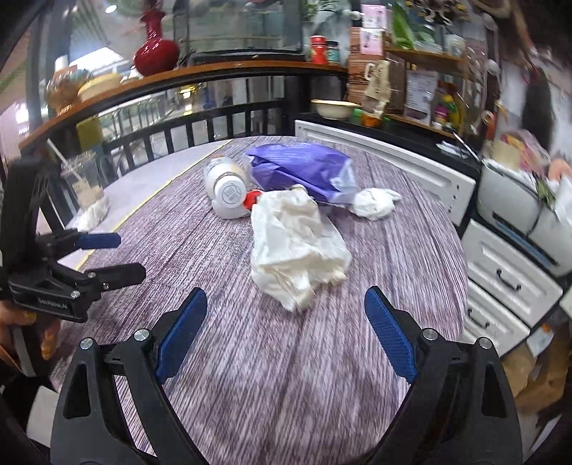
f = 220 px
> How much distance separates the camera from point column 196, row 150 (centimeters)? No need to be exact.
It's roughly 60 centimeters from the lens.
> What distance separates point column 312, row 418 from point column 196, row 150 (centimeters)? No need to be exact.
Looks like 69 centimeters.
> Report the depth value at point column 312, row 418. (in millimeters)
I'd say 109 millimeters.
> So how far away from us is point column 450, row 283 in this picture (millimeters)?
191 millimeters from the camera.
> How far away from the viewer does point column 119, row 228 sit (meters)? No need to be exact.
Around 0.29 meters.
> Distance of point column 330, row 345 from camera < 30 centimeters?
Yes
